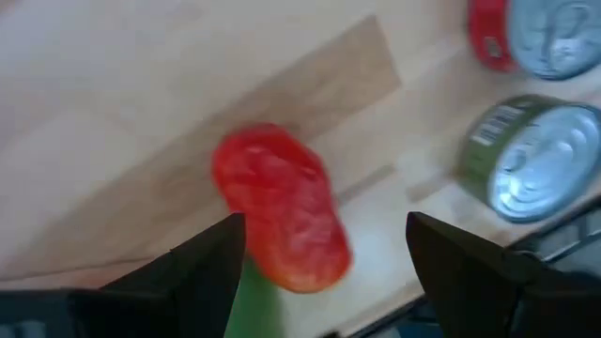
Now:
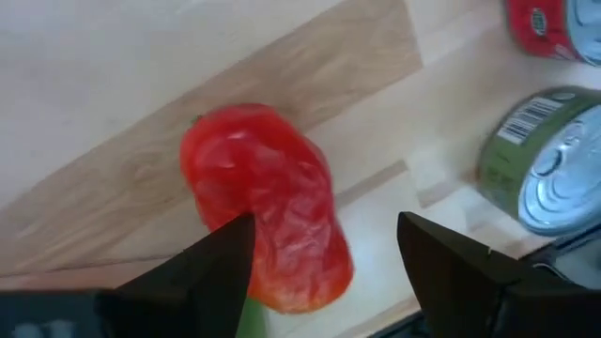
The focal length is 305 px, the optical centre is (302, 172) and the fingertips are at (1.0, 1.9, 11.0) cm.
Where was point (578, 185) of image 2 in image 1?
[544, 178]
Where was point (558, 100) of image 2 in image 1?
[518, 108]
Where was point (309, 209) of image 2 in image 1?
[313, 205]
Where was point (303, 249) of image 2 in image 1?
[310, 237]
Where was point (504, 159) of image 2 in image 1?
[478, 158]
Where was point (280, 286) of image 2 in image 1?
[292, 269]
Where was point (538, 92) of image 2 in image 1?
[503, 101]
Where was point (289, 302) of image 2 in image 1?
[300, 283]
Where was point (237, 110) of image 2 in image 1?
[252, 129]
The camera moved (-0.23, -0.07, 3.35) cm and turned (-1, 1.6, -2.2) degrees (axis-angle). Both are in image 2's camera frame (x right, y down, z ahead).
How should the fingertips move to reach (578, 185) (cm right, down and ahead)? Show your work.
In image 1: (544, 178)
Lens distortion: small
Corrected for the turn = (544, 178) rotated by (1, -1.6, 2.2) degrees = (530, 182)
Disparity in x = 530 - 578 = -48 px
Pixels from centre = 530 - 302 = 228 px
Depth = (focal length * move right - pixels from centre * move ahead) / disparity = (305 * (-0.23) - 228 * 3.35) / (-48) = (-70.15 - 763.8) / (-48) = -833.95 / (-48) = 17.4 cm
Right of the camera: about 16.0 cm
Down from the camera: about 0.8 cm
From the fingertips = (right, down, depth) - fingertips = (16.0, 0.8, 17.4) - (1.0, 1.9, 11.0) = (15.0, -1.1, 6.4) cm
Is that point where the fingertips would close? no
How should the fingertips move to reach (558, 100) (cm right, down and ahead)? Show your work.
In image 1: (518, 108)
Lens distortion: small
Corrected for the turn = (518, 108) rotated by (1, -1.6, 2.2) degrees = (509, 112)
Disparity in x = 509 - 558 = -49 px
Pixels from centre = 509 - 302 = 207 px
Depth = (focal length * move right - pixels from centre * move ahead) / disparity = (305 * (-0.23) - 207 * 3.35) / (-49) = (-70.15 - 693.45) / (-49) = -763.6 / (-49) = 15.6 cm
Right of the camera: about 13.3 cm
Down from the camera: about -3.7 cm
From the fingertips = (right, down, depth) - fingertips = (13.3, -3.7, 15.6) - (1.0, 1.9, 11.0) = (12.3, -5.6, 4.6) cm
Is that point where the fingertips would close? no
